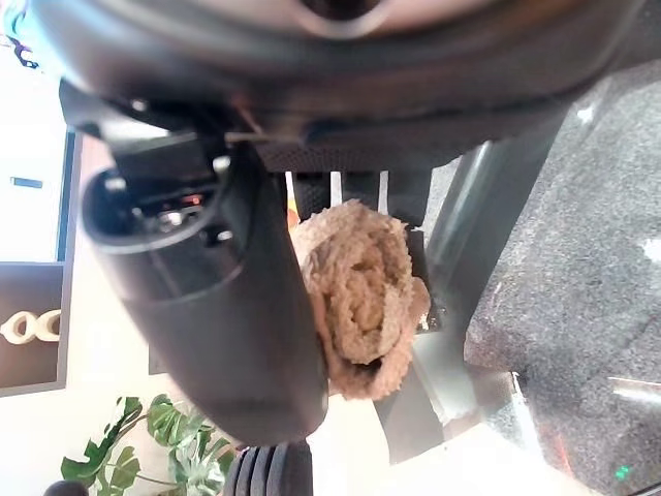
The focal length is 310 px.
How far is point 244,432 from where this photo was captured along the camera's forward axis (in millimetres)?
85

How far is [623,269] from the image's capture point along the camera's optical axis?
473 mm

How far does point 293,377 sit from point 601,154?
64.4 cm

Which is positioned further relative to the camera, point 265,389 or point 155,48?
point 265,389

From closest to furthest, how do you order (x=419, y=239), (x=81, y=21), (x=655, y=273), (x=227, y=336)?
(x=81, y=21) → (x=227, y=336) → (x=419, y=239) → (x=655, y=273)

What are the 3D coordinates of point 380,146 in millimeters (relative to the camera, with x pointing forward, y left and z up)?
(66, -11, 24)

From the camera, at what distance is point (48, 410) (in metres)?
1.231

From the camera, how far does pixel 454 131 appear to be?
0.060 m

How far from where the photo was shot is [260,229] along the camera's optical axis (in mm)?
63

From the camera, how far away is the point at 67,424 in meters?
1.244

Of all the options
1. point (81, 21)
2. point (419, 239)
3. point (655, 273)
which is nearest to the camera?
point (81, 21)

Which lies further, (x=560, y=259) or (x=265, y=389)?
(x=560, y=259)

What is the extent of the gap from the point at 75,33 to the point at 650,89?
68.9 cm

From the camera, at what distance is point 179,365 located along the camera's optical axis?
6.8cm

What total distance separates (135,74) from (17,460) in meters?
1.780

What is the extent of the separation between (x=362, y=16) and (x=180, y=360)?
0.233 ft

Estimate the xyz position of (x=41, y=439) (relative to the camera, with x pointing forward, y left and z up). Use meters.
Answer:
(1.196, 1.119, -0.703)

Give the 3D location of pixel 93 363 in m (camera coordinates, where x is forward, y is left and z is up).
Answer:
(1.338, 1.010, -0.447)

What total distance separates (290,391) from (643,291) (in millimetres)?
598

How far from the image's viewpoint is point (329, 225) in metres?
0.095

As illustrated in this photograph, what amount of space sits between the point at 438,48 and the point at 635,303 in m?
0.610

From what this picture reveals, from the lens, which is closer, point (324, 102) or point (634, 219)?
point (324, 102)

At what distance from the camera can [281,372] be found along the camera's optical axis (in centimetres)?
7.8
